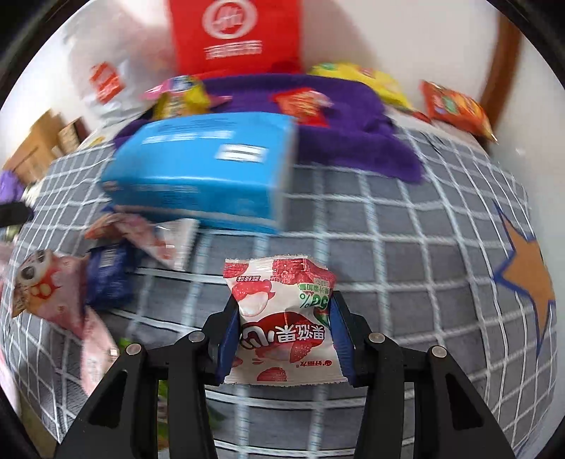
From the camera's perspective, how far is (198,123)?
0.470 feet

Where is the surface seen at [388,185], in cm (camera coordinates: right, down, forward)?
(9.7, -5.2, 18.7)

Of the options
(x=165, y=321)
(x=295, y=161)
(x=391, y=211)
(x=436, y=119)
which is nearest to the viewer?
(x=165, y=321)

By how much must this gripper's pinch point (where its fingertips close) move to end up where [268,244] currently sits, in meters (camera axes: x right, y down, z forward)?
(-0.014, -0.034, 0.025)

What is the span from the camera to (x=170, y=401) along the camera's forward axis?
0.140 ft

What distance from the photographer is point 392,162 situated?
7.26 inches

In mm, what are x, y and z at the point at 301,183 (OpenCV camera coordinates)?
(13, -50, 187)

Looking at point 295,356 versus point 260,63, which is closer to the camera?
point 295,356

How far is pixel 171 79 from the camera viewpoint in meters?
0.212

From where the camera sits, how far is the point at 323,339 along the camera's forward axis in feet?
0.324

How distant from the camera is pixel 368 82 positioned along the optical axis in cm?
28.3

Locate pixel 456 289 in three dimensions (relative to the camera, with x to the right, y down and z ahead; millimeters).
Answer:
(133, 38, 129)

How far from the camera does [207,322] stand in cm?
8.6

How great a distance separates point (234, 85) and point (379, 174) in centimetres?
29.4

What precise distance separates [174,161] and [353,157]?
154mm

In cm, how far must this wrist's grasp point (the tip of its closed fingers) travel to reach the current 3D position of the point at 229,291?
3.9

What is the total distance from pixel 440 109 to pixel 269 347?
472 millimetres

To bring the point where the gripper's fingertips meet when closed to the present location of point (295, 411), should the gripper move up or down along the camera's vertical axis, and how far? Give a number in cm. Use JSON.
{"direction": "down", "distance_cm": 5.8}

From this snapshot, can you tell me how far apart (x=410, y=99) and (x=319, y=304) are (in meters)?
0.524

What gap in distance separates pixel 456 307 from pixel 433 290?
2.5cm

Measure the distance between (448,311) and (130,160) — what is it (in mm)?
267

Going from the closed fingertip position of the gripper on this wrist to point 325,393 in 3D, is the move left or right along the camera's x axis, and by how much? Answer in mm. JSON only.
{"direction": "right", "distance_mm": 20}

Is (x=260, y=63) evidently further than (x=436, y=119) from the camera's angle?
No

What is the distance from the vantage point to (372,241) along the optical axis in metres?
0.154

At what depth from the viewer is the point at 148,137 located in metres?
0.140

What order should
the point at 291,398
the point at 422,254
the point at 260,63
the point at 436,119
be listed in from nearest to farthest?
the point at 291,398, the point at 422,254, the point at 260,63, the point at 436,119

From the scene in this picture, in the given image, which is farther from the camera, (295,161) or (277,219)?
(295,161)
